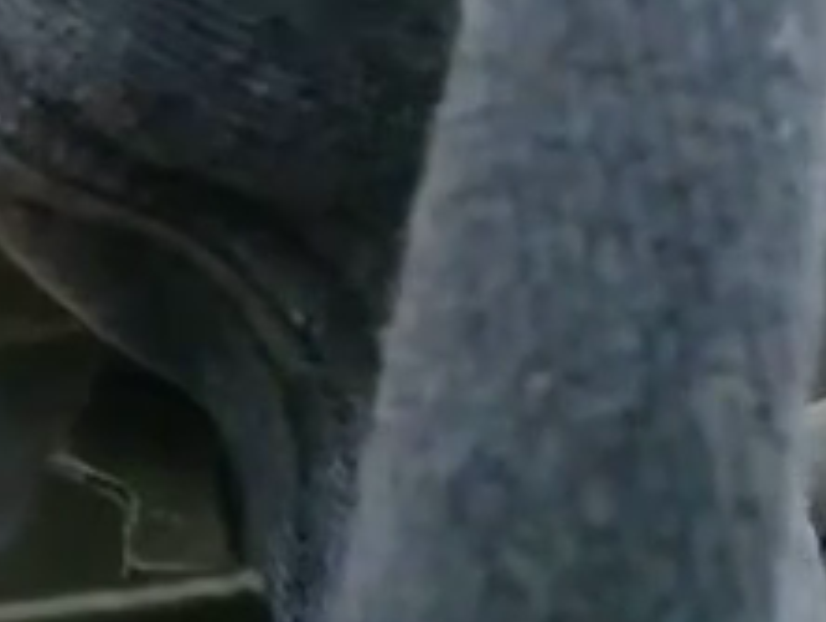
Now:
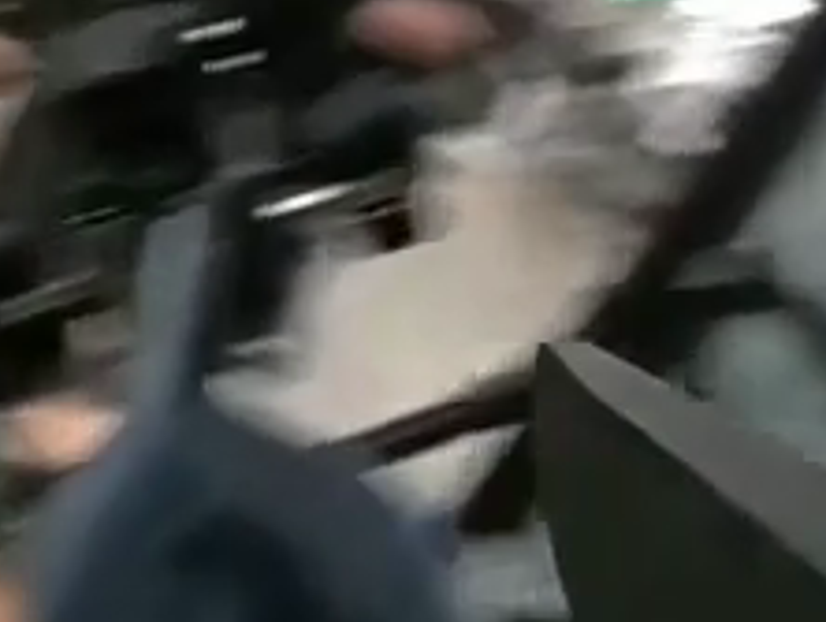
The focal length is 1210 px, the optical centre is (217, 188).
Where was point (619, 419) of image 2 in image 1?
on the gripper
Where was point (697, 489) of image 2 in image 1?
on the gripper
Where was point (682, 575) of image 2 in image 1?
on the gripper
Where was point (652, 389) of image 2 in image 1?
on the gripper
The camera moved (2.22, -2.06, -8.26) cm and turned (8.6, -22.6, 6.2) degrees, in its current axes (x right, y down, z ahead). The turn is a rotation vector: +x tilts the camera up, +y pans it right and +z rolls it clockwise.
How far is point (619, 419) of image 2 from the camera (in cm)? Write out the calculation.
Match in image 1: it moves with the camera, so can't triangulate
Estimated depth ≈ 9.1 cm
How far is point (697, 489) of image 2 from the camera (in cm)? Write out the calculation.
Match in image 1: it moves with the camera, so can't triangulate
Estimated depth ≈ 8.1 cm
